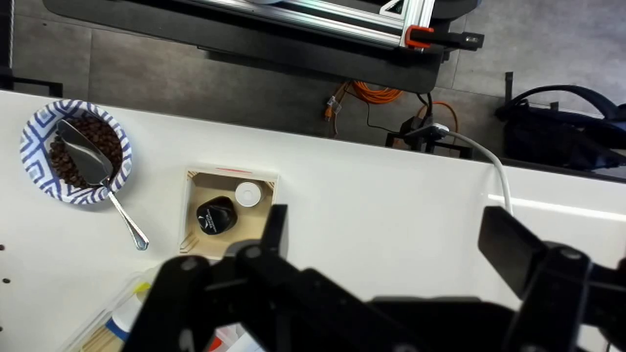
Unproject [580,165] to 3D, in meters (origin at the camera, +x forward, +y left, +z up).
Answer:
(1.245, -0.918, 0.039)

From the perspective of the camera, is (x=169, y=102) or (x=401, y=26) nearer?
(x=401, y=26)

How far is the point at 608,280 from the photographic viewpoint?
111mm

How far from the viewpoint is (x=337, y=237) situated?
0.60 metres

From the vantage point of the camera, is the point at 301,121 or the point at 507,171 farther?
the point at 301,121

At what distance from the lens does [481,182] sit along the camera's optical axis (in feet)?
1.98

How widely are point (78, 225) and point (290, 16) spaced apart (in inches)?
18.24

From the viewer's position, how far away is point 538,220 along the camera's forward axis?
0.62 metres

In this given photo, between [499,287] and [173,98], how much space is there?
4.340 feet

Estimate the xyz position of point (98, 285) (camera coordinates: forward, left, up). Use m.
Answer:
(0.589, 0.356, -0.178)

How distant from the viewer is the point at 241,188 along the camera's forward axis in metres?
0.52

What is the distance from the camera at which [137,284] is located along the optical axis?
57.7 centimetres

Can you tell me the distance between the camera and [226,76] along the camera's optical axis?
145.2 centimetres

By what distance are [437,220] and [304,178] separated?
0.24 meters

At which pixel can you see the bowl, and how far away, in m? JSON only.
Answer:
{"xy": [55, 171], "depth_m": 0.540}

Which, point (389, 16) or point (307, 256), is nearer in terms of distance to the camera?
point (389, 16)

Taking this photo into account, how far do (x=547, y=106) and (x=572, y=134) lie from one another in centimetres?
35.1

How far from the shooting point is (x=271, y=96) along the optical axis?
147.1cm
